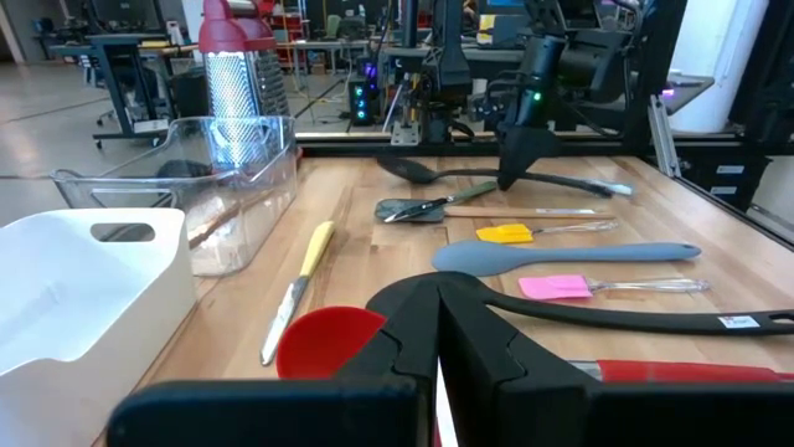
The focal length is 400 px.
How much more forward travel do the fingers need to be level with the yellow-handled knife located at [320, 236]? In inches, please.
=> 8.7 in
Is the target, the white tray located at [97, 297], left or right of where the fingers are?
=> Left
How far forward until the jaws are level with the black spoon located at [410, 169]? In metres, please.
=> 0.355 m
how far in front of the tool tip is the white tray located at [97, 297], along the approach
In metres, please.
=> 0.169 m
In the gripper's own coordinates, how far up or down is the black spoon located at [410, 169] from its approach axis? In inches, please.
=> Down by 1.5 in
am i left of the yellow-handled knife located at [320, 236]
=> No
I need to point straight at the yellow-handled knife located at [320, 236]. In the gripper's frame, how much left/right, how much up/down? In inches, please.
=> Left by 3.1 in and down by 2.7 in
